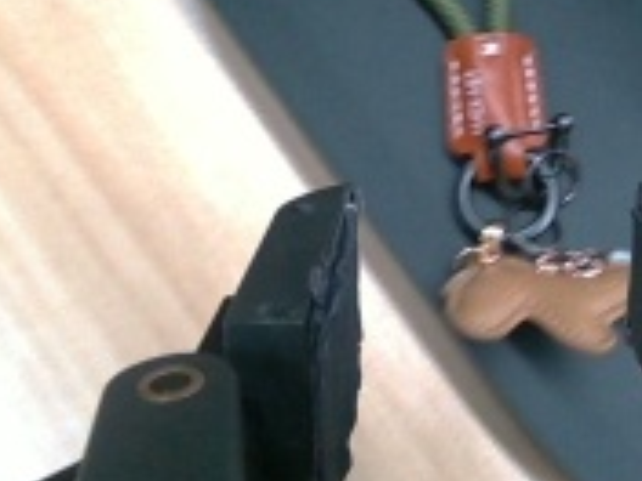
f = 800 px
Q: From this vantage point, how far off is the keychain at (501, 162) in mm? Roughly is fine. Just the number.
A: 208
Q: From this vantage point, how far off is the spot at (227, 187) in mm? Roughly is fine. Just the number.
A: 222
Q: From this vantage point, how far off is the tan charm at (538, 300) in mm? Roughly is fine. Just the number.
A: 185
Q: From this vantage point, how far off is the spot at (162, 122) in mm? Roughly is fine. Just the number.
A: 228
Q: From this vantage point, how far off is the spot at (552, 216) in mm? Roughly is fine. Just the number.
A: 204
